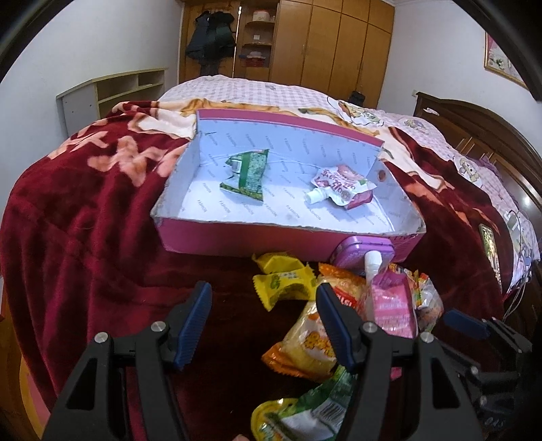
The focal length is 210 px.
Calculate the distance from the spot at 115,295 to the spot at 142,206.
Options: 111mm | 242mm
111mm
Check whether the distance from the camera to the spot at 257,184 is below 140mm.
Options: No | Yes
No
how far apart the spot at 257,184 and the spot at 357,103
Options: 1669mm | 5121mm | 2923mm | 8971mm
2923mm
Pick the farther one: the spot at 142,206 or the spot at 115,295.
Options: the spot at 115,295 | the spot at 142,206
the spot at 142,206
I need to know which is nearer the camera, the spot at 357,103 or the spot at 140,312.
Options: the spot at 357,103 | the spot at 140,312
the spot at 140,312
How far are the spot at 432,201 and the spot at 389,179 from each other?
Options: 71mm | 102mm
102mm
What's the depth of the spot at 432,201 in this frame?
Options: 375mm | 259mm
259mm
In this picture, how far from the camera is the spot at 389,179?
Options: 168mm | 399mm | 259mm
259mm
